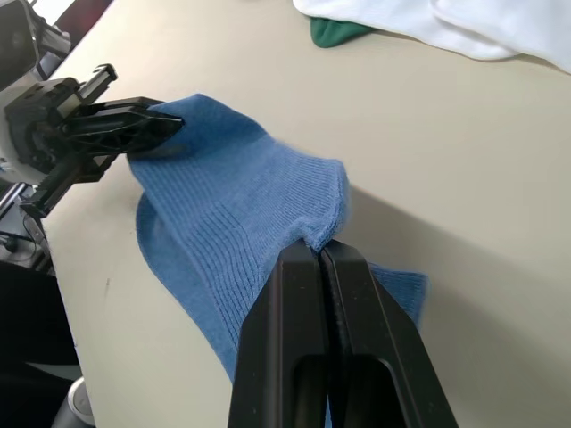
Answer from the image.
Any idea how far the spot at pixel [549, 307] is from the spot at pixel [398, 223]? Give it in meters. 0.066 m
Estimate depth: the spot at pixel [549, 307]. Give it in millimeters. 124 mm
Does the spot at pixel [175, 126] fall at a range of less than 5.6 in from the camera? no
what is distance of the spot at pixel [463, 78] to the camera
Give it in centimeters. 18.8 cm
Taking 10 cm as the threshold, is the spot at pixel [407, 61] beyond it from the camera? yes
